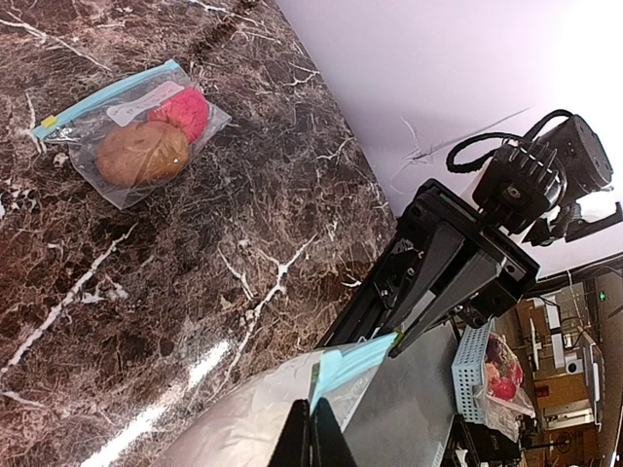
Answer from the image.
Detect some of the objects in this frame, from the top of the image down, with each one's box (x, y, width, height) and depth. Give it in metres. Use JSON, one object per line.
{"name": "pink ball", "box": [148, 87, 60, 56], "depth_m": 0.302}
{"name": "brown potato", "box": [96, 122, 93, 65], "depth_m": 0.255}
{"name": "light blue plastic basket", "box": [452, 320, 41, 104], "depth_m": 0.706}

